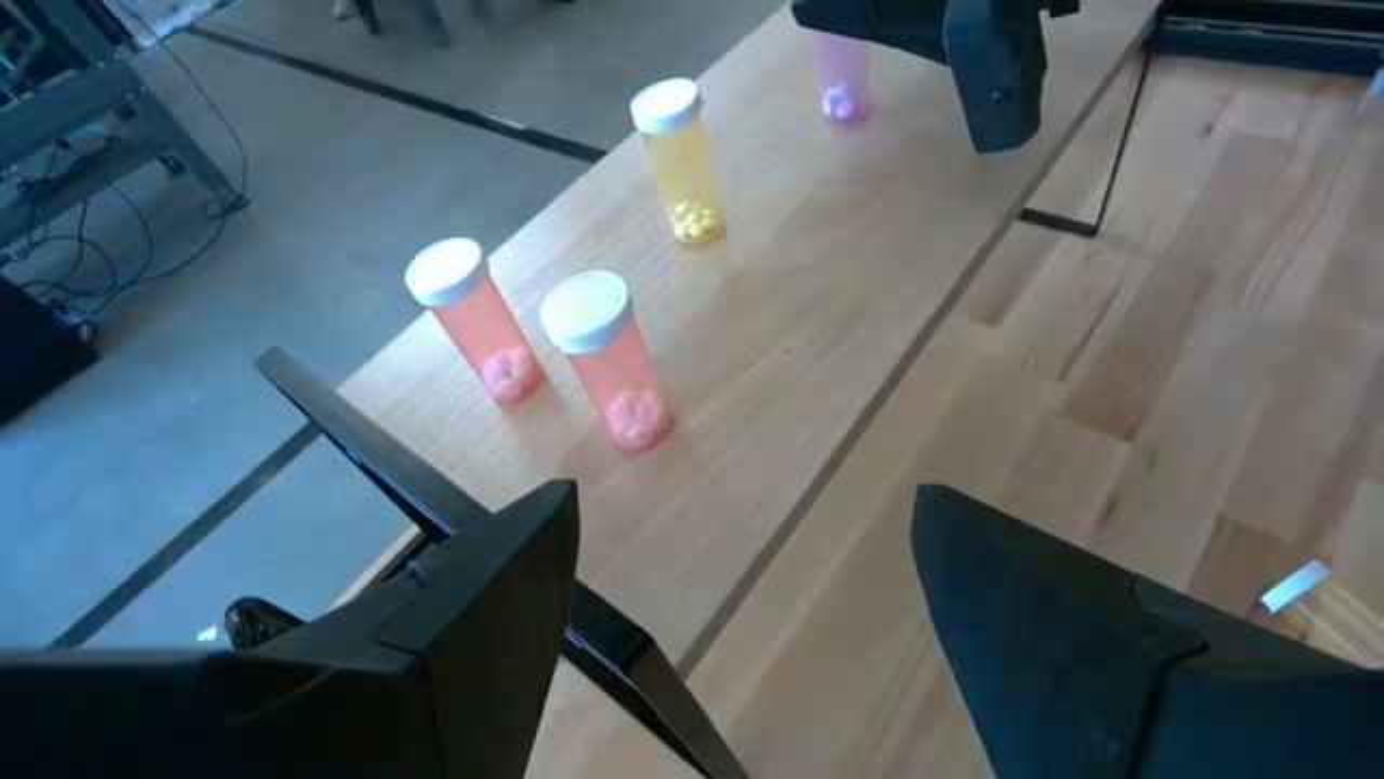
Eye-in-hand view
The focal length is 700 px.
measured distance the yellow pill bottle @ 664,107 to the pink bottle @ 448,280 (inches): 4.3
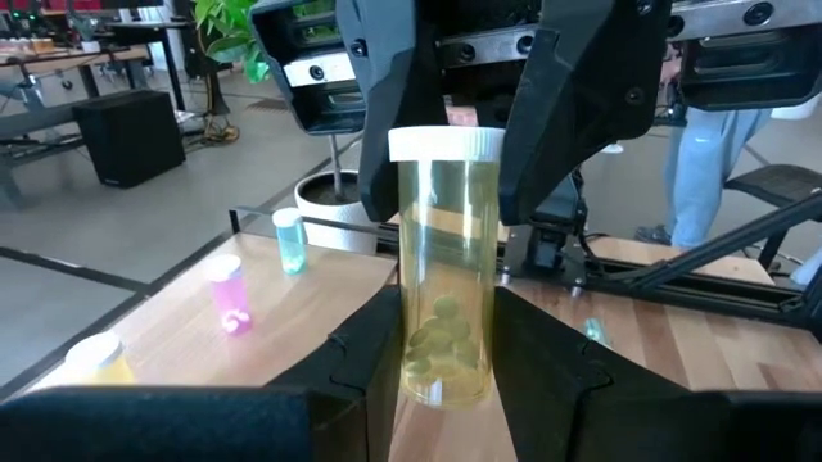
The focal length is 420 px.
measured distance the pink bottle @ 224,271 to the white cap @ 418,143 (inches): 11.0
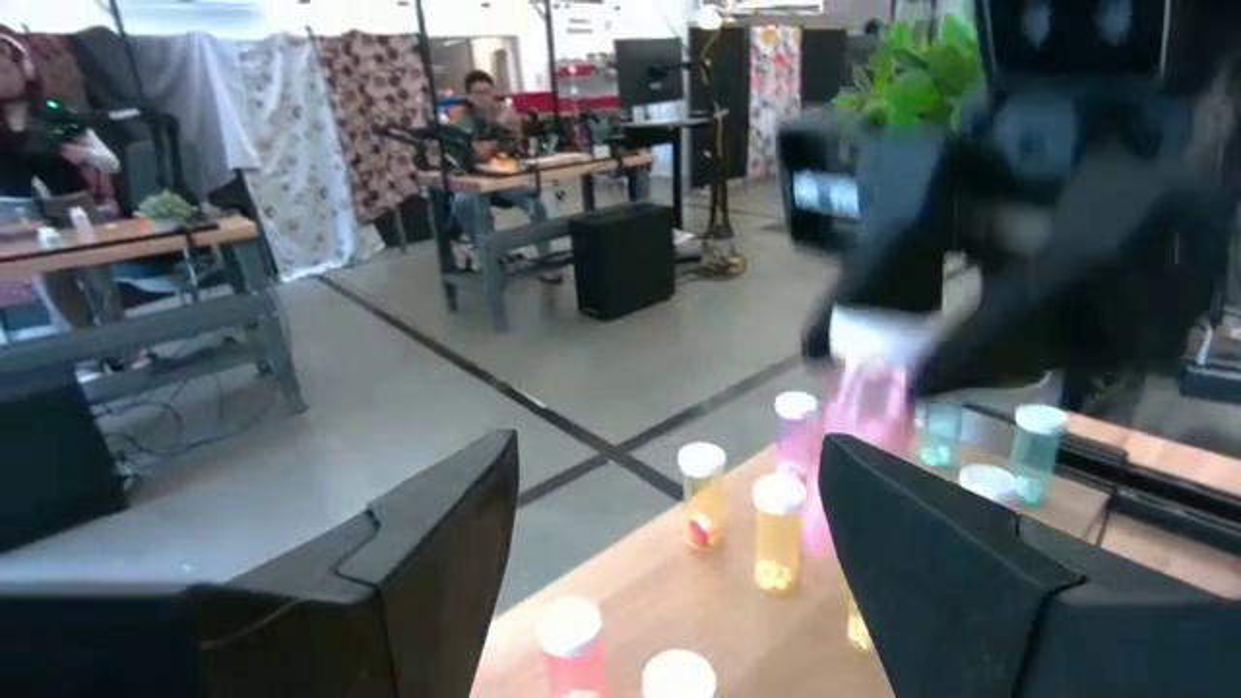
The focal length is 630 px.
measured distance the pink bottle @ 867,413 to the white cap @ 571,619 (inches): 6.4
